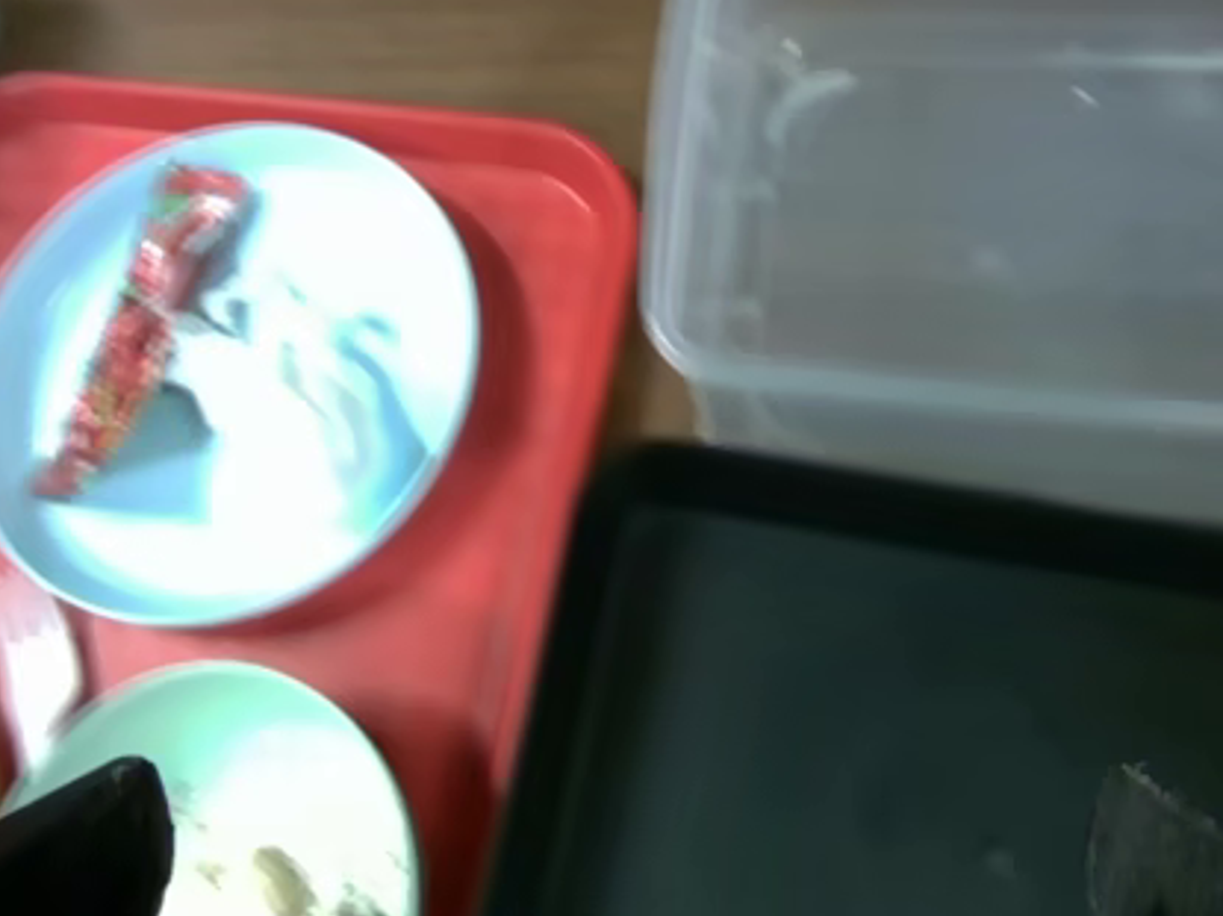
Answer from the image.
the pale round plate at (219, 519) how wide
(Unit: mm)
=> 183 mm
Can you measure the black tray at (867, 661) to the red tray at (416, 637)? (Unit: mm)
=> 141 mm
